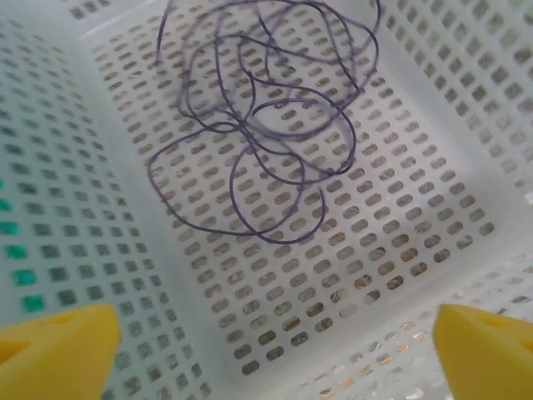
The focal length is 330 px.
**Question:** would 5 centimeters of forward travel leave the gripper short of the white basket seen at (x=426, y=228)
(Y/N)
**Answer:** Y.

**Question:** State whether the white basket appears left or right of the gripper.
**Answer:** Right, no doubt.

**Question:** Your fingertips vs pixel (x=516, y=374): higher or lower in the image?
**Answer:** The fingertips are higher in the image.

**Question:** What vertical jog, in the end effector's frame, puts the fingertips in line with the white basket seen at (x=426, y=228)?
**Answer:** You'd move 2.6 centimeters down.

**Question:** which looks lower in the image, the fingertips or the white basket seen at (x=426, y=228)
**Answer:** In the image, the fingertips appear lower than the white basket seen at (x=426, y=228).

